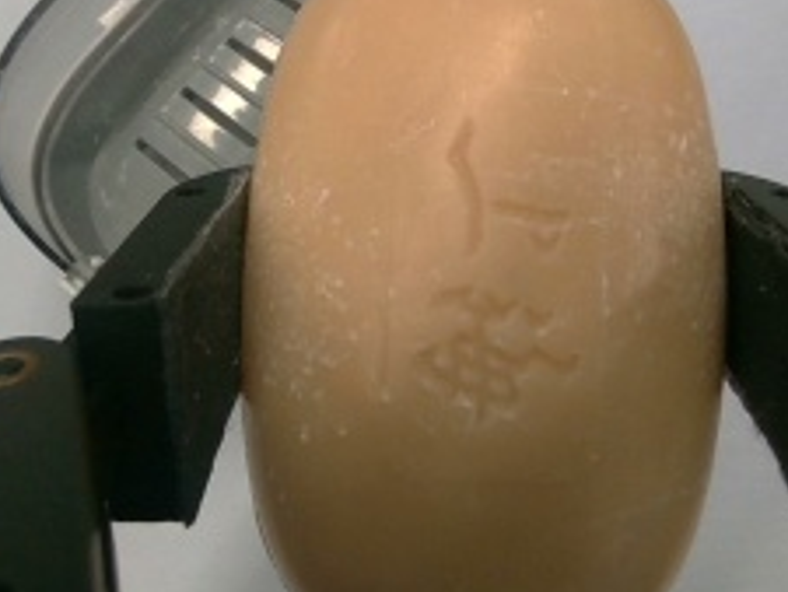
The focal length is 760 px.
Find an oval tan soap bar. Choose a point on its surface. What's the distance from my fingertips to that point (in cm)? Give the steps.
Where the fingertips would meet: pixel (464, 209), depth ≈ 10.8 cm
Oval tan soap bar: pixel (485, 243), depth ≈ 8.1 cm
Forward = object depth - fingertip depth = 8.1 - 10.8 = -2.7 cm
Right of the fingertips ≈ 0.1 cm
Down from the fingertips ≈ 0.5 cm
Total distance = √(forward² + right² + down²) = √((-2.7)² + 0.1² + 0.5²) = 2.7 cm
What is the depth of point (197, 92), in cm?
18.2
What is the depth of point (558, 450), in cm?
8.0
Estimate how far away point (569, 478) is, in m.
0.081
